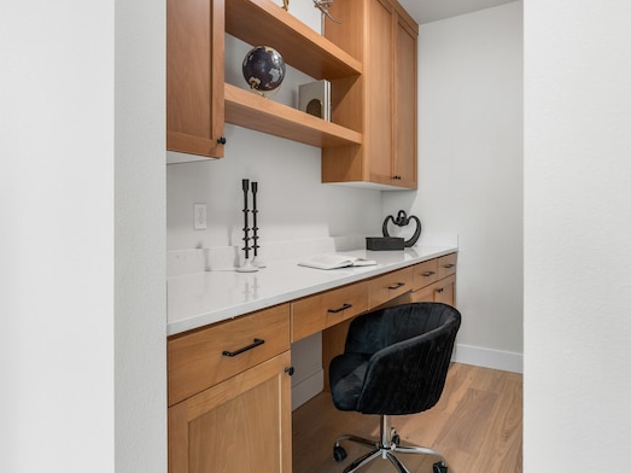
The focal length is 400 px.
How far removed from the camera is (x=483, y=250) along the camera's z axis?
300cm

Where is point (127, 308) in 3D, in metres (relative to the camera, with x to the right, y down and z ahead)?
(-0.37, 0.14, 0.79)

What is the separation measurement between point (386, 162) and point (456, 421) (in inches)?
64.1

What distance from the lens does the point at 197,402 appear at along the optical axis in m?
0.97

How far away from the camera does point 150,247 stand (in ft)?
2.76

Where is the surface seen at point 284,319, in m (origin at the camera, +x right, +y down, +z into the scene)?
(-0.10, 0.26, 1.24)

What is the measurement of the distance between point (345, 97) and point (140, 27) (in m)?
1.82

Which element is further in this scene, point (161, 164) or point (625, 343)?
point (161, 164)

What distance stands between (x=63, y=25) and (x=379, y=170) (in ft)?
6.60

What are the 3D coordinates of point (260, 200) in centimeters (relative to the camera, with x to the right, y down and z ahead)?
(-29, -19, 207)

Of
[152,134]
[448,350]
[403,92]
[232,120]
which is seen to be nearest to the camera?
[152,134]

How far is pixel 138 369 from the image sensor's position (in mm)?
812

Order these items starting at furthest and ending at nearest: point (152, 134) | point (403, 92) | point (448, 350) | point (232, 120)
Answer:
point (403, 92), point (232, 120), point (448, 350), point (152, 134)

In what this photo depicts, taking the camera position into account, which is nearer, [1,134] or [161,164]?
[161,164]

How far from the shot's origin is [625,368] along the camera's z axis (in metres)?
0.43

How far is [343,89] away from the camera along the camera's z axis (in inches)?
97.7

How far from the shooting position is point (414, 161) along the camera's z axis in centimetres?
317

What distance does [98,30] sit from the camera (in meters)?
0.77

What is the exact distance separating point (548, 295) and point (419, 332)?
54.9 inches

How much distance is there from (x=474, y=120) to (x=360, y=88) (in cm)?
111

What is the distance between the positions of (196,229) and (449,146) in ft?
7.25

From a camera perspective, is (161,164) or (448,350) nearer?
(161,164)

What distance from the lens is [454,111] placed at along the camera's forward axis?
308 cm
